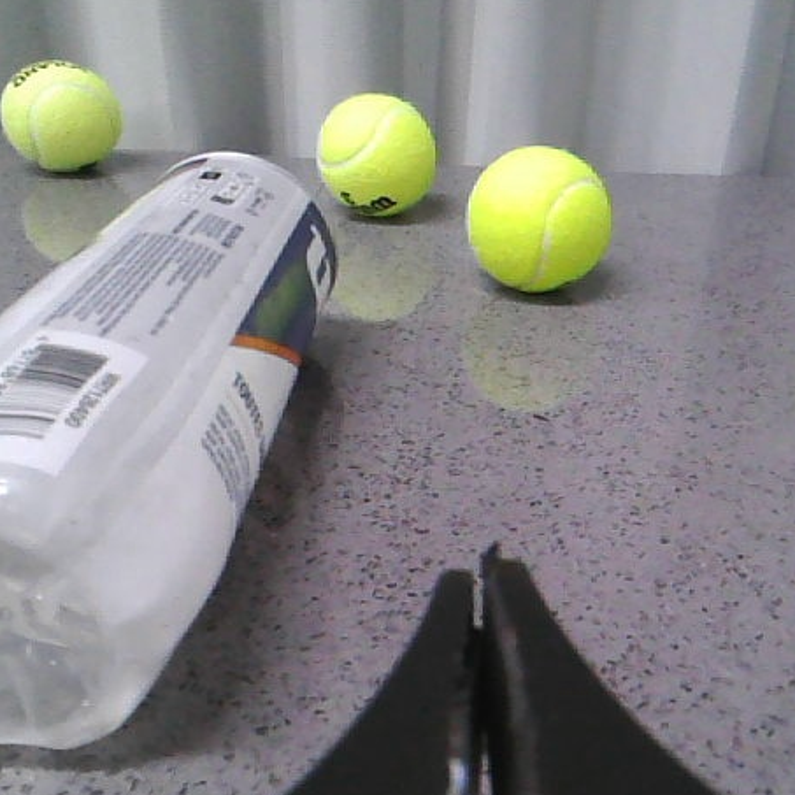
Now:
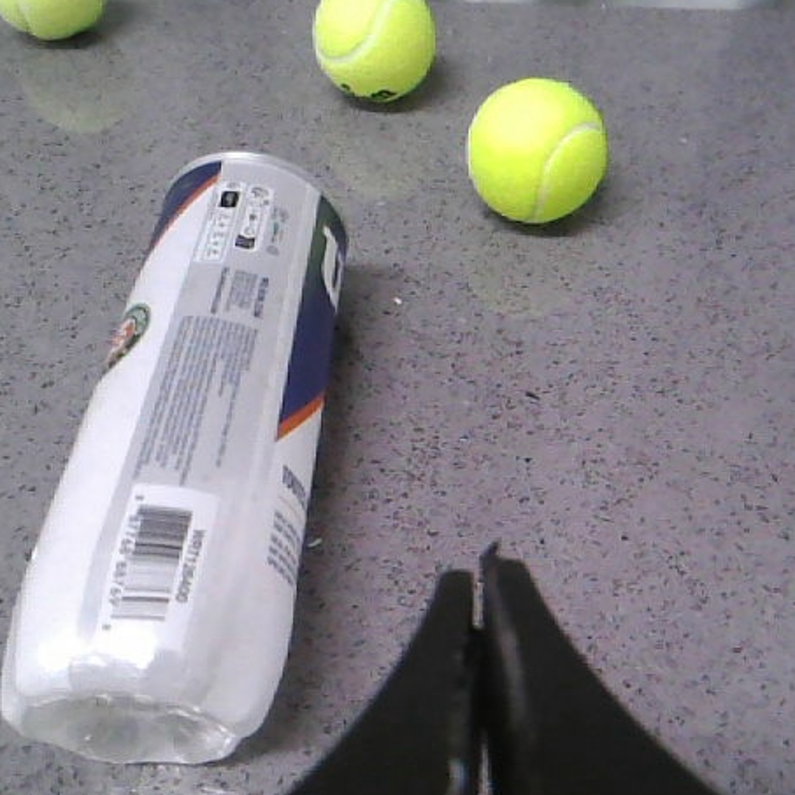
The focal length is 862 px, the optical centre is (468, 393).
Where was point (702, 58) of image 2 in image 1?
[696, 203]
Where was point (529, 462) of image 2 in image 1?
[540, 471]
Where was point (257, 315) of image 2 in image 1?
[225, 245]
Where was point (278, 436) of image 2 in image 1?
[234, 343]
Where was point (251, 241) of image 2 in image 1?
[229, 201]
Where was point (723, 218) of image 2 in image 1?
[737, 297]
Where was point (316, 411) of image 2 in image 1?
[288, 361]
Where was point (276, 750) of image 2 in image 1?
[182, 753]
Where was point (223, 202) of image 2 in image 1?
[203, 176]
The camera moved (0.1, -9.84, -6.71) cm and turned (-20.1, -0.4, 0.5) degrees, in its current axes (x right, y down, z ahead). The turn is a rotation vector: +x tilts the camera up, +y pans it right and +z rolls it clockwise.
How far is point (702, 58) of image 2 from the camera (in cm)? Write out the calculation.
Same point in image 1: (696, 203)
Lens distortion: small
Corrected for the turn = (696, 203) rotated by (20.1, 0.4, -0.5) degrees = (736, -160)
Shift in y = -160 − 58 = -218 px
Pixels from centre = -160 − 393 = -553 px
Depth = (focal length × move down − pixels from centre × move ahead) / shift = (862 × (-9.84) − (-553) × (-6.71)) / (-218) = (-8482.08 − 3710.63) / (-218) = -12192.71 / (-218) = 55.9 cm
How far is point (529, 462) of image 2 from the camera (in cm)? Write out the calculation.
Same point in image 1: (540, 471)
Lens distortion: small
Corrected for the turn = (540, 471) rotated by (20.1, 0.4, -0.5) degrees = (548, 162)
Shift in y = 162 − 462 = -300 px
Pixels from centre = 162 − 393 = -231 px
Depth = (focal length × move down − pixels from centre × move ahead) / shift = (862 × (-9.84) − (-231) × (-6.71)) / (-300) = (-8482.08 − 1550.01) / (-300) = -10032.09 / (-300) = 33.4 cm
